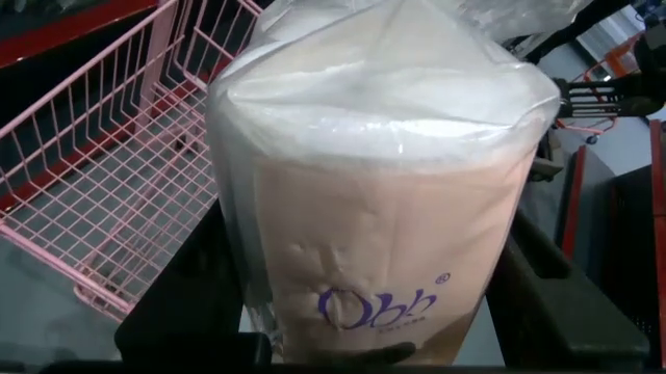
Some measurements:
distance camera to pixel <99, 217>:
102.9cm
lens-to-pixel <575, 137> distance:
240.9cm
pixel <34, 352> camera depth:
80.9cm
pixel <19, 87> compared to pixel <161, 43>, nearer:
pixel <161, 43>
